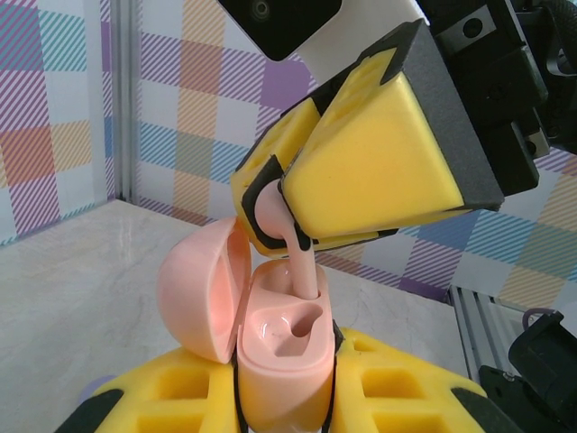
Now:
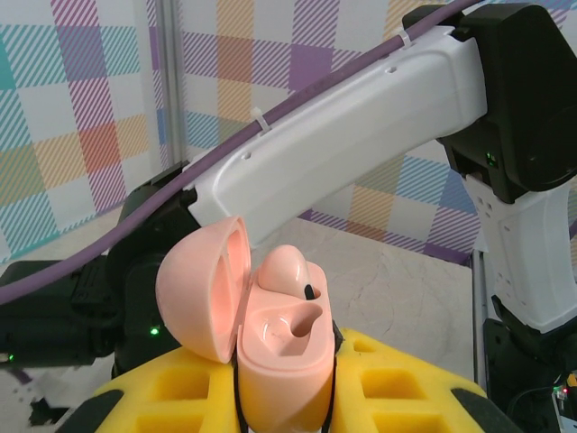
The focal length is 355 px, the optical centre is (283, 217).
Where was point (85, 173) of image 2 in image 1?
[5, 185]
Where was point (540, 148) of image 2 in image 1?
out of view
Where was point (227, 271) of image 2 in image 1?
moved
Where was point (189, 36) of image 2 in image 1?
[149, 38]
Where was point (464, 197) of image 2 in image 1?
[444, 229]
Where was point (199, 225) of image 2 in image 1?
hidden
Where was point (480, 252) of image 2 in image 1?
[458, 288]
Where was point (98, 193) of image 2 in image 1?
[22, 210]
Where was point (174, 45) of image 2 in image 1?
[130, 46]
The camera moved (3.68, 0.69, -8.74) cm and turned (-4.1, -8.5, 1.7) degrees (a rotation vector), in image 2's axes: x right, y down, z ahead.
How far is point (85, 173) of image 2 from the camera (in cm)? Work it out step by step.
In image 1: (5, 185)
Lens distortion: small
Without the rotation = (5, 185) rotated by (4.1, 8.5, -1.7) degrees = (79, 170)
Disparity in x = 79 − 85 = -6 px, too small to triangulate
Estimated depth ≈ 70.5 cm
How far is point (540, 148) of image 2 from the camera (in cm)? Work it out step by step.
In image 1: out of view, so can't triangulate
Estimated depth ≈ 21.0 cm
